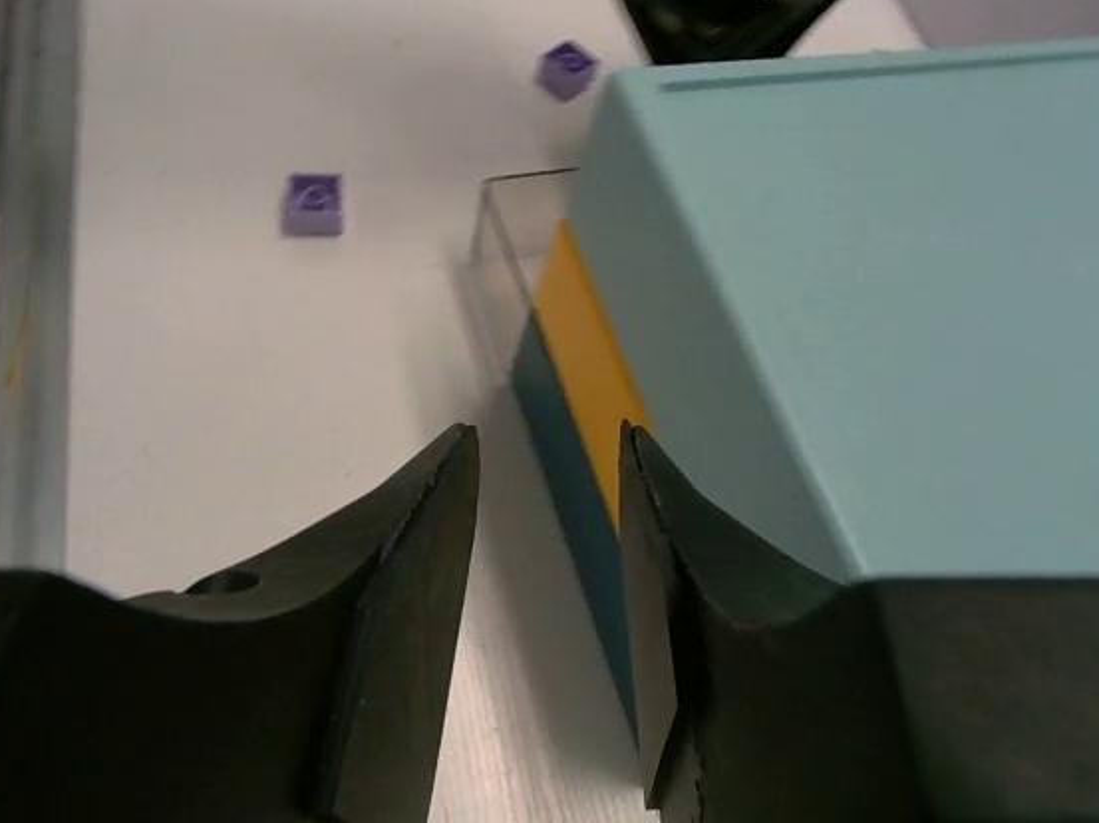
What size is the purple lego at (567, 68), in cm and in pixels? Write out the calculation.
True span ≈ 4.1 cm
Endpoints: (547, 89), (584, 52)
Apparent span = √((584 - 547)² + (89 - 52)²) = 52 px
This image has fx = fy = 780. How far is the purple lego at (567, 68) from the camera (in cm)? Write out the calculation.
Depth = focal length · true span / apparent span = 780 · 4.1 / 52 = 61.5 cm
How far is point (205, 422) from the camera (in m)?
0.41
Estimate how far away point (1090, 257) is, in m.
0.28
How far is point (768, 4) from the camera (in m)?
0.41
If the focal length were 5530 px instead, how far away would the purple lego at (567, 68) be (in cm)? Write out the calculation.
Depth = focal length · true span / apparent span = 5530 · 4.1 / 52 = 436.0 cm
